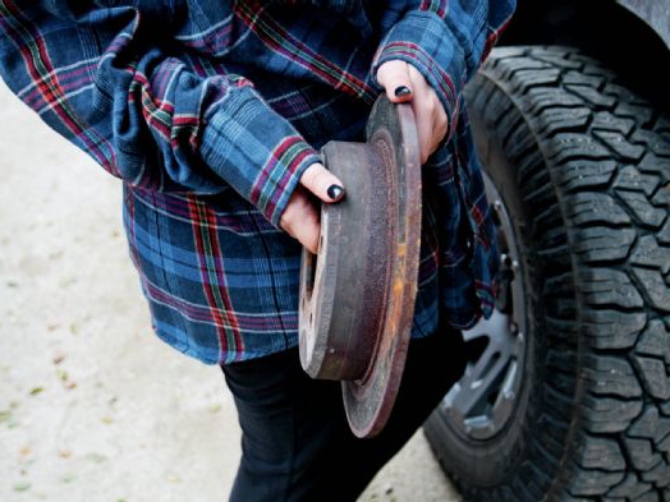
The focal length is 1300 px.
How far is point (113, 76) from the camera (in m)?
1.223
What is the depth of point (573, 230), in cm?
156.0
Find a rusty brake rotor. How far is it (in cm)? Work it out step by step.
Position in the image: (366, 270)
Edges: (353, 431), (384, 96)
Span in pixels = √((384 − 353)² + (431 − 96)²) = 336 px
Real span ≈ 31.0 cm
Depth = focal length × real span / span in pixels = 1300 × 31.0 / 336 = 119.9 cm
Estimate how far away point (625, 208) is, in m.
1.537
